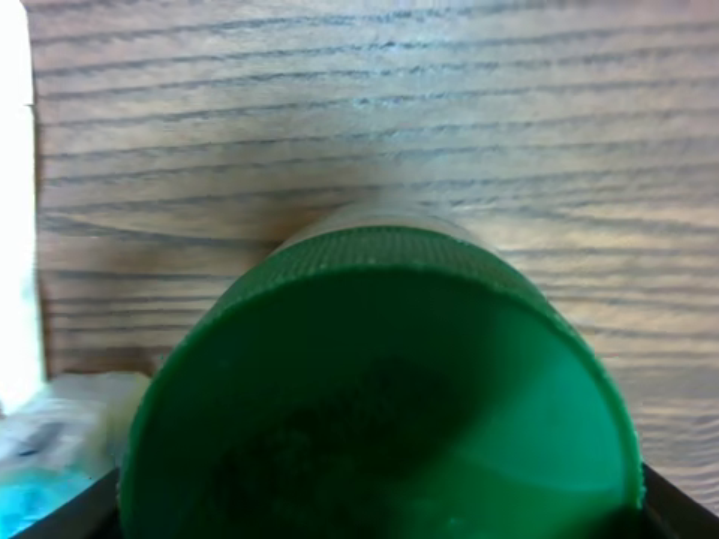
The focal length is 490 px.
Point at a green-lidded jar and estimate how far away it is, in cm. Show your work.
Position in the image: (384, 403)
Endpoints: (161, 372), (604, 372)
Span in pixels = 604 - 161 = 443 px
True span ≈ 5.8 cm
Depth = focal length · true span / span in pixels = 490 · 5.8 / 443 = 6.4 cm
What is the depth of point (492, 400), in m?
0.064
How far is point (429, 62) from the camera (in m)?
0.135
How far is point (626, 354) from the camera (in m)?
0.160
